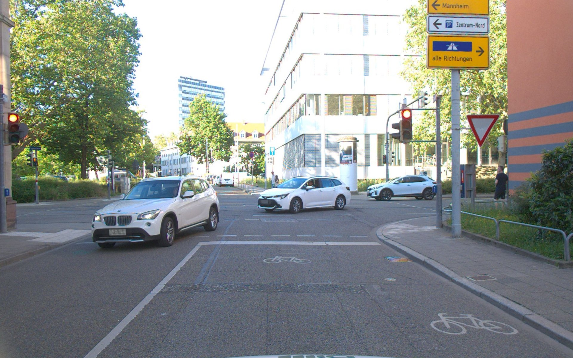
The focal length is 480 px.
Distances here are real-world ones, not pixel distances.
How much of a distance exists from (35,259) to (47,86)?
98.3 feet

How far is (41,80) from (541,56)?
108ft

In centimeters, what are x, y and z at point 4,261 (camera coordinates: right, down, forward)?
(-546, 155, 919)

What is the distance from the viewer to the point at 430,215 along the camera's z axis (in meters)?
18.4

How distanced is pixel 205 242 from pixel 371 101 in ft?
128

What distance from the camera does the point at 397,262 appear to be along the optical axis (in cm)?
913

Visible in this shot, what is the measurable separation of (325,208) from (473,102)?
25771 millimetres

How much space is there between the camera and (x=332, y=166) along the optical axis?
47338 millimetres

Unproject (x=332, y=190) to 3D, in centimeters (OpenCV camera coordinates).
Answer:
(181, 60, 2090)

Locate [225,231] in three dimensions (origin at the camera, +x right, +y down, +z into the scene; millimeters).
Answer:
(-1820, 1473, 13348)

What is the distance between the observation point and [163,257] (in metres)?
9.42

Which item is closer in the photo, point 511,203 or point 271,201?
point 511,203

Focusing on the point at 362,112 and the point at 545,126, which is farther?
the point at 362,112

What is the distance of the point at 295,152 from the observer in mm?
53221

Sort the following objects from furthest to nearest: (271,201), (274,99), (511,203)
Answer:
(274,99) → (271,201) → (511,203)

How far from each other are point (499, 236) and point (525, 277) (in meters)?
3.08

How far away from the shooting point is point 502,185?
1869 cm

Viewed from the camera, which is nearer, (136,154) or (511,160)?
(511,160)

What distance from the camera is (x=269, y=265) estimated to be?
8361mm

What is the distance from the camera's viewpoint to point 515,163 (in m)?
17.0

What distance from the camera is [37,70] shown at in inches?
1133

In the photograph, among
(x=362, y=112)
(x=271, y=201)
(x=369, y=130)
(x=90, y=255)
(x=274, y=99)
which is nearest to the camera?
(x=90, y=255)

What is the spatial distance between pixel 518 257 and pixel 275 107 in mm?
69513
